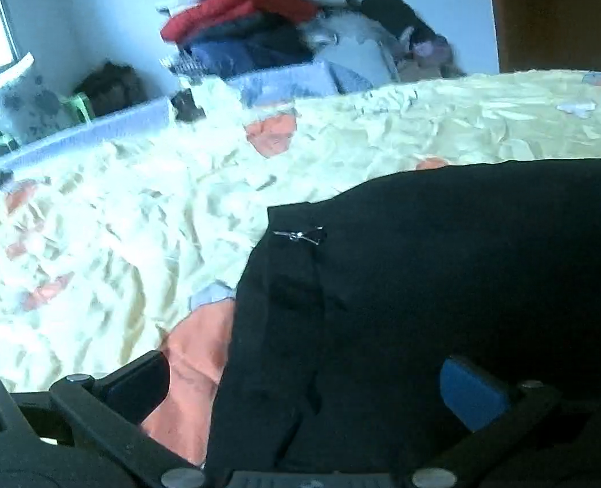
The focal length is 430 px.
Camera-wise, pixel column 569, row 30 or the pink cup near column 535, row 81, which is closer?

The camera can't see the pink cup from here.

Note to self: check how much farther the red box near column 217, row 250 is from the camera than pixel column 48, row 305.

I don't see any red box in this image.

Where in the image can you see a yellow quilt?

column 98, row 227

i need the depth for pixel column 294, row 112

The camera is 669 mm from pixel column 294, row 112.

